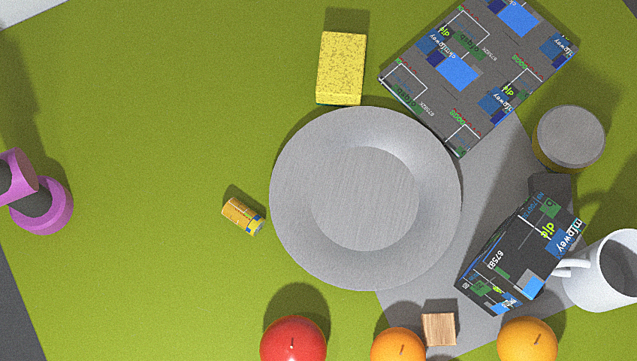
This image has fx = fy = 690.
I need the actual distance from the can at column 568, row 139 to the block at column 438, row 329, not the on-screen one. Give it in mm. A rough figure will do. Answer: 286
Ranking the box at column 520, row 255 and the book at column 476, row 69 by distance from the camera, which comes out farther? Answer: book
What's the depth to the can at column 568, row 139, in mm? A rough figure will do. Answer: 846
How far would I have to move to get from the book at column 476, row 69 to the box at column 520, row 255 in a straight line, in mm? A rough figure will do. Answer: 315
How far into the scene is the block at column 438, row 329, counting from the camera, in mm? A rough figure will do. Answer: 791
